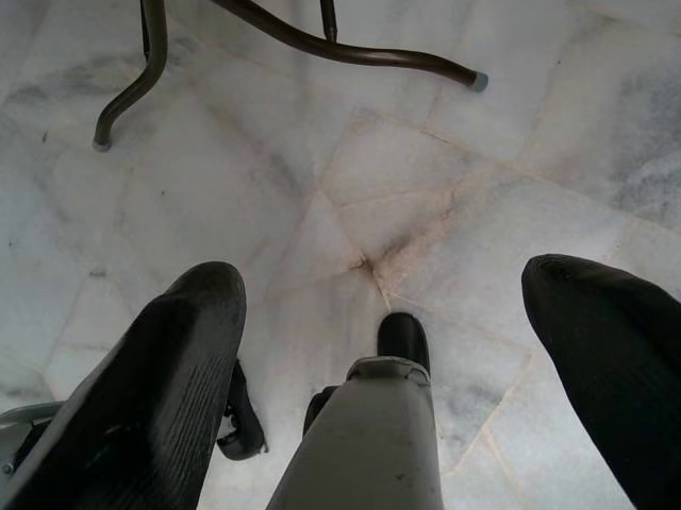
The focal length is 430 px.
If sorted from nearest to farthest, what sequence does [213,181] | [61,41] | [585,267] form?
[585,267] < [213,181] < [61,41]

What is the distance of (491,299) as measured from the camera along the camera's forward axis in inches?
23.96

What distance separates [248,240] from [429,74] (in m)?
0.378

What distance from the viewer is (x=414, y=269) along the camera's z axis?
632 millimetres

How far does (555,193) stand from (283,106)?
0.432 metres

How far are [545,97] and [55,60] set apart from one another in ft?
2.946

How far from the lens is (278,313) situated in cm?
66.6

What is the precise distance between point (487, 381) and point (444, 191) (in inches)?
10.98

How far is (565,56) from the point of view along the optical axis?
615mm

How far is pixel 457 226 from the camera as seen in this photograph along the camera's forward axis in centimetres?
62.4

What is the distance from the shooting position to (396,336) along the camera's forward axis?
0.603 meters

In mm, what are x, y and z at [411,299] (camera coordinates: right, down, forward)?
(103, 67, 630)

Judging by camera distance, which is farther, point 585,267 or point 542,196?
point 542,196

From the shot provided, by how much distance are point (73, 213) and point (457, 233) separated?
65.2cm

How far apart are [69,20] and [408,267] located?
830mm

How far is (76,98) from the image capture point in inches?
31.57

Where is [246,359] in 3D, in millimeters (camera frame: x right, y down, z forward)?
(-148, 167, 671)

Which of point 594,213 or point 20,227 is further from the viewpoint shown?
point 20,227

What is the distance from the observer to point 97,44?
81.9cm

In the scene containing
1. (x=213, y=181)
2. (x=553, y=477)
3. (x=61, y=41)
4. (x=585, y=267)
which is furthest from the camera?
(x=61, y=41)

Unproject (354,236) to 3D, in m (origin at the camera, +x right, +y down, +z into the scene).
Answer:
(0.021, -0.026, 0.651)

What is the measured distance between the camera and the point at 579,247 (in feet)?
1.951

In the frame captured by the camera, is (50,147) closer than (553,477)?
No
